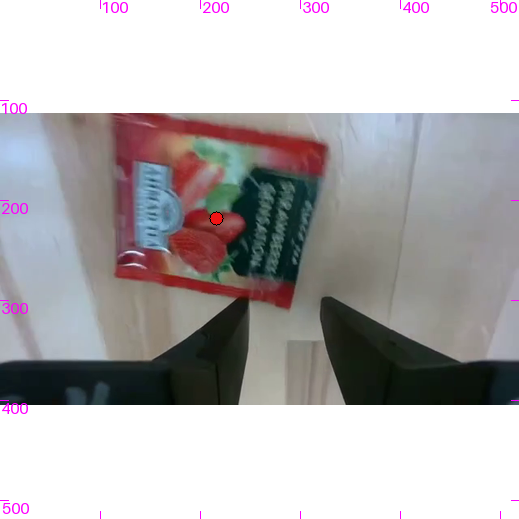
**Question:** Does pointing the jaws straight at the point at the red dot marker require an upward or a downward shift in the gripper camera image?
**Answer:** up

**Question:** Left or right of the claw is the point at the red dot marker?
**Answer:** left

